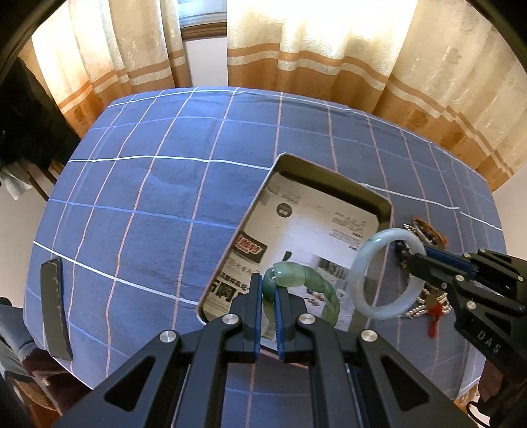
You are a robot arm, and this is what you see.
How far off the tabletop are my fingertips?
Approximately 8.0 cm.
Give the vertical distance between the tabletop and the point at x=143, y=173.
Approximately 0.0 cm.
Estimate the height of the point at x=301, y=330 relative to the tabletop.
Approximately 13.0 cm.
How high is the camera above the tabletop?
Approximately 21.4 cm.
